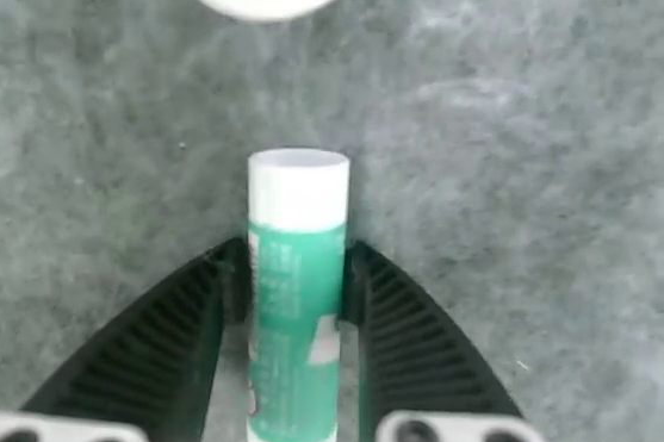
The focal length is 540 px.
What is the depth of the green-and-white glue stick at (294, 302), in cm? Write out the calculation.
Physical span ≈ 1.9 cm
Edges: (254, 302), (340, 303)
Span in the image = sqrt((340 - 254)^2 + (303 - 302)^2) = 86 px
Distance = focal length * physical span / span in the image = 540 * 1.9 / 86 = 11.9 cm
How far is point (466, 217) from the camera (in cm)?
11.6
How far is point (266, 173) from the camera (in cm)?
11.0
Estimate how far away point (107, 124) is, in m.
0.11
